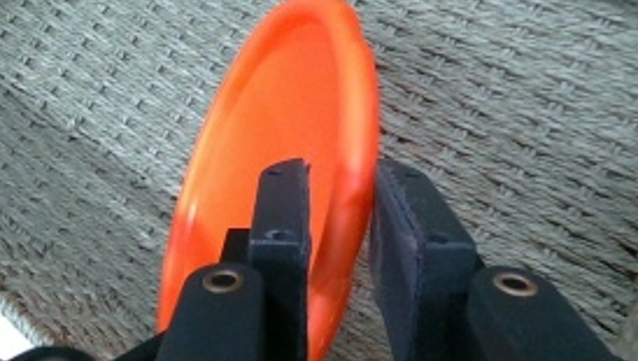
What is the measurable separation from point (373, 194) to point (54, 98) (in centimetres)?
23.7

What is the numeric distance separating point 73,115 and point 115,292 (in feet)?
0.326

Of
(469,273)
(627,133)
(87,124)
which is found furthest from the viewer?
(87,124)

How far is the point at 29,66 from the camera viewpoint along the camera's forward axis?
27.7cm

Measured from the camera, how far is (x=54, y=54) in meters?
0.275

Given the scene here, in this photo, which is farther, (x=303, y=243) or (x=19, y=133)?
(x=19, y=133)

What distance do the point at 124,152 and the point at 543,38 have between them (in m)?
0.203

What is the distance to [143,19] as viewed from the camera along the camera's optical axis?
0.267m

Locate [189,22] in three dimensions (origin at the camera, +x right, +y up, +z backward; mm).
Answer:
(-68, 84, -261)

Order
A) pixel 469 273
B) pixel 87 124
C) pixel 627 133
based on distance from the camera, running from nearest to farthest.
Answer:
pixel 469 273 → pixel 627 133 → pixel 87 124

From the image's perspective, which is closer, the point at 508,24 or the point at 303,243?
the point at 303,243

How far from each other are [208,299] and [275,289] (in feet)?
0.040

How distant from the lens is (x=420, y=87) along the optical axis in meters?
0.227

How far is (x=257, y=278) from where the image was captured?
7.0cm

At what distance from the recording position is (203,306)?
0.064 m

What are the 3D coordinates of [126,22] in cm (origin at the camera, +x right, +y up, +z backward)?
(-10.6, 8.7, -26.9)

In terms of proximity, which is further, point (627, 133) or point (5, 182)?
point (5, 182)

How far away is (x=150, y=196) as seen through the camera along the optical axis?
0.243 metres

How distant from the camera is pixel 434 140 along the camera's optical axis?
22.1cm

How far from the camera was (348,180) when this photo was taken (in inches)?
3.74

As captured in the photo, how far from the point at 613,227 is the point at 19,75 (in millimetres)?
304

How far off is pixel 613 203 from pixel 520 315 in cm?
16.4

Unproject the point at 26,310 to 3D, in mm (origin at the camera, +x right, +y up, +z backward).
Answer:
(-99, -44, -167)
